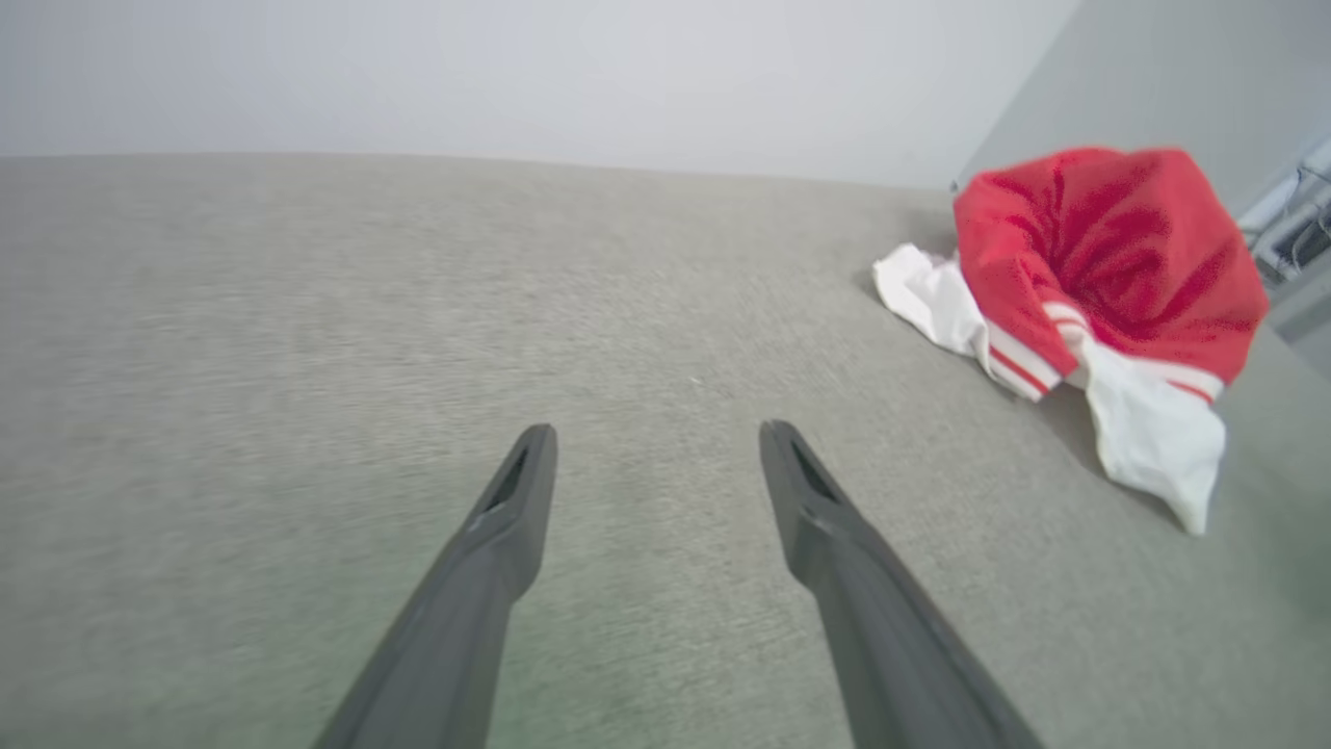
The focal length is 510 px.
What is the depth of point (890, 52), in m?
0.503
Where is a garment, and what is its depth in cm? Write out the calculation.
Location: (1103, 260)
Endpoints: (1037, 401), (1207, 179)
Size in the image = √((1207 - 1037)² + (401 - 179)²) = 280 px
True size ≈ 13.4 cm
Distance = focal length · true size / size in the image = 510 · 13.4 / 280 = 24.4 cm
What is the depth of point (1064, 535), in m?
0.202
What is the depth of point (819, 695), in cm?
14.6
